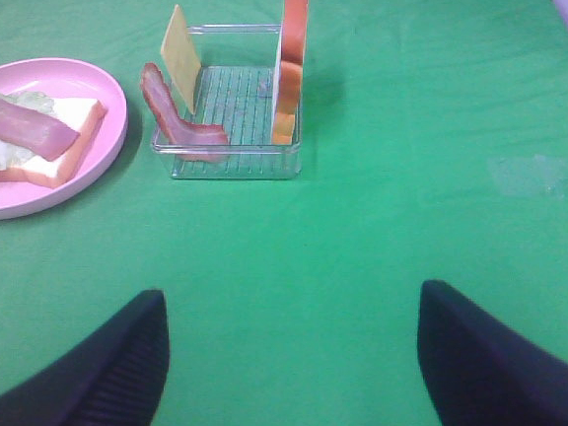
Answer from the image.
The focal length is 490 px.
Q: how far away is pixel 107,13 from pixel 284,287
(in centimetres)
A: Roughly 45.6cm in a straight line.
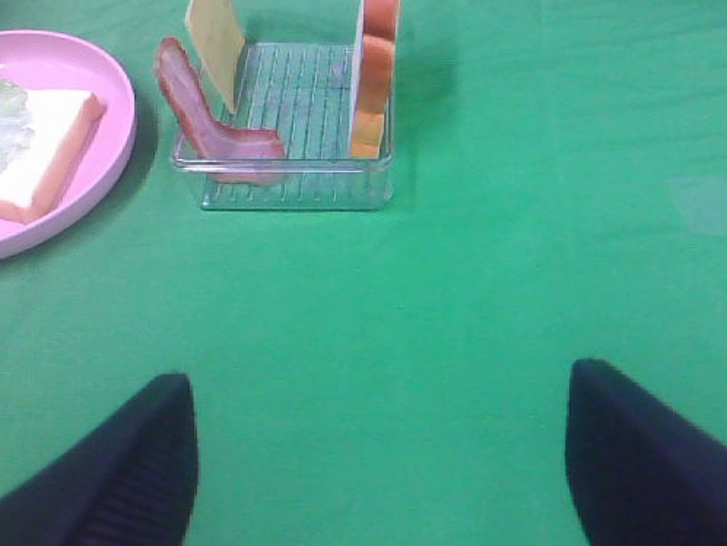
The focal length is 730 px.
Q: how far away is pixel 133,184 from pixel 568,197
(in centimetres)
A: Roughly 28.2cm in a straight line.
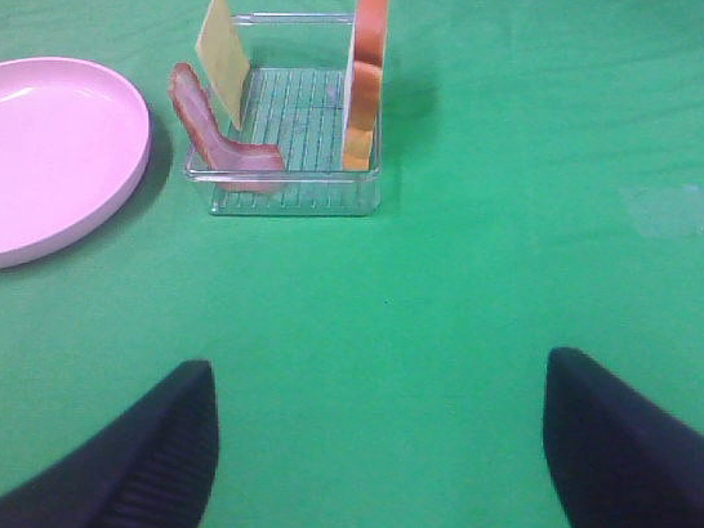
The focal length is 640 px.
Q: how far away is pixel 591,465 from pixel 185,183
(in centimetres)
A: Roughly 42.7cm in a straight line.
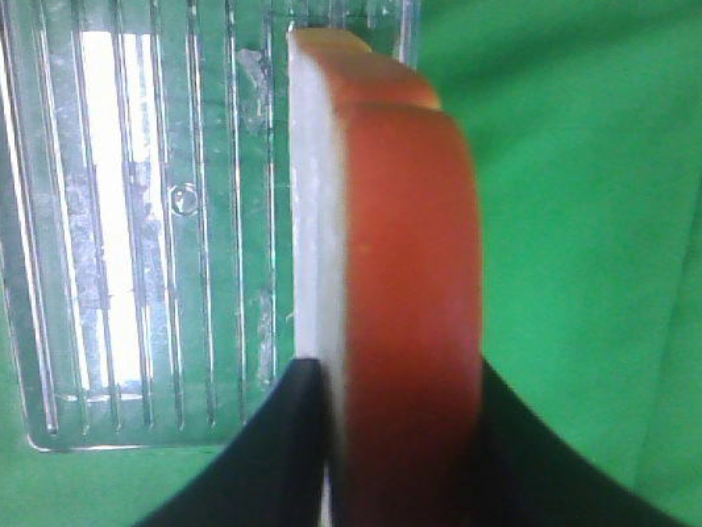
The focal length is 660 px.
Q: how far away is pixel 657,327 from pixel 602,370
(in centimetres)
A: Roughly 2.7cm in a straight line.
